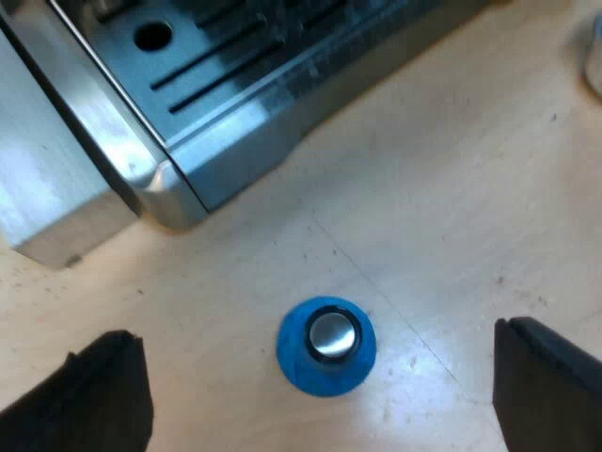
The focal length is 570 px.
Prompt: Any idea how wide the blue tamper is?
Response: 5.0 centimeters.

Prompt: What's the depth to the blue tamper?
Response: 22.8 centimeters.

